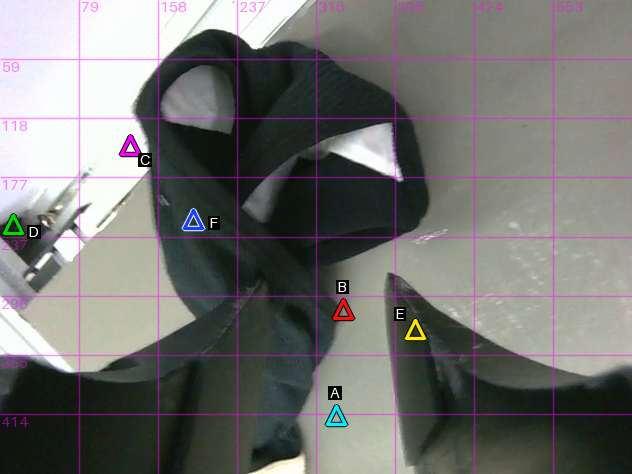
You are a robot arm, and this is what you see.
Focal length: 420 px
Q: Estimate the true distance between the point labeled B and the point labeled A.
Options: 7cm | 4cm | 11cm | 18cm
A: 7cm
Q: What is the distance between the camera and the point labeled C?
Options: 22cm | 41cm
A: 22cm
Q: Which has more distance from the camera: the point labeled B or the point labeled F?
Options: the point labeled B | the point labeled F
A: the point labeled B
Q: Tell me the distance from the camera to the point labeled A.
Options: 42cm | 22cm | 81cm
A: 22cm
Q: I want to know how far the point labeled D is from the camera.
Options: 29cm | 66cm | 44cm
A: 29cm
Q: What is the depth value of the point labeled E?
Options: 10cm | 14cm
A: 10cm
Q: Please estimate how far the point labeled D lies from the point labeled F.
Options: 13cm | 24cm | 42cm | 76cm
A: 24cm
